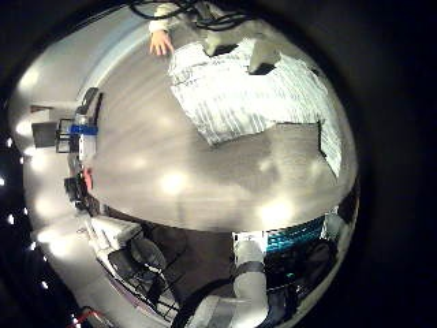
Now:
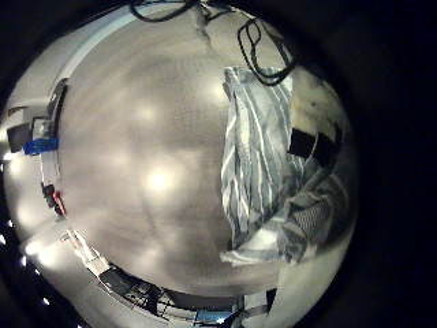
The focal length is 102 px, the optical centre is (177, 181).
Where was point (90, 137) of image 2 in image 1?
[129, 117]
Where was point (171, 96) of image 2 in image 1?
[165, 96]
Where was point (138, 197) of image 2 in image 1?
[151, 136]
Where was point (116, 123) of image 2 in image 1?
[144, 109]
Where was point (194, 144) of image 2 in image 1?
[172, 109]
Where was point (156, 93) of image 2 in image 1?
[160, 95]
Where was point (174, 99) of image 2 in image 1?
[165, 96]
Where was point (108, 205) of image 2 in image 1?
[134, 149]
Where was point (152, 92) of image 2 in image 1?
[158, 95]
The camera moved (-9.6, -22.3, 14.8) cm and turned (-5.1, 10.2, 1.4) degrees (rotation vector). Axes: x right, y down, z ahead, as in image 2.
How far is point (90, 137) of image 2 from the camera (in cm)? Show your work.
Same point in image 1: (129, 117)
Lens distortion: too large to triangulate
Depth ≈ 17.9 cm
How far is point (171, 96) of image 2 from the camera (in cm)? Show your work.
Same point in image 1: (165, 96)
Lens distortion: too large to triangulate
Depth ≈ 10.9 cm
